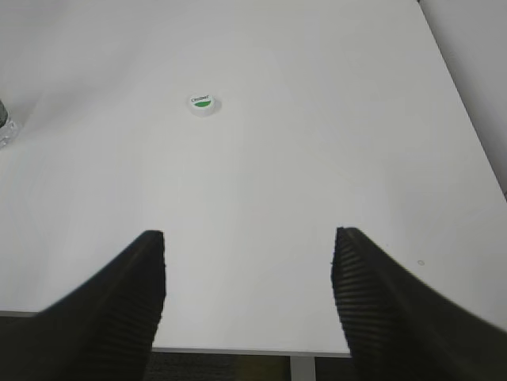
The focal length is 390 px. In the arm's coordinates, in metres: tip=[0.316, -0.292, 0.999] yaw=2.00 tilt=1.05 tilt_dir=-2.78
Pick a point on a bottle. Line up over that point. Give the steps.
Bottle: at (9, 130)
Going straight down, the gripper lands at: (211, 380)
Gap right in the image ~ -0.233 m
Gap up in the image ~ 0.248 m
Image right, in the arm's axes = (cos(yaw), sin(yaw)) = (cos(2.00), sin(2.00)) = (-0.416, 0.909)
Image up, in the arm's axes = (-sin(yaw), cos(yaw)) = (-0.909, -0.416)
Move = gap right * image right + gap up * image up = -0.233 * (-0.416, 0.909) + 0.248 * (-0.909, -0.416) = (-0.129, -0.315) m
Target = tip + move = (0.316, -0.292) + (-0.129, -0.315) = (0.187, -0.607) m
Distance to move = sqrt((-0.129)**2 + (-0.315)**2) = 0.340 m
Already lined up (within 0.02 m)? 0.340 >= 0.02, so no
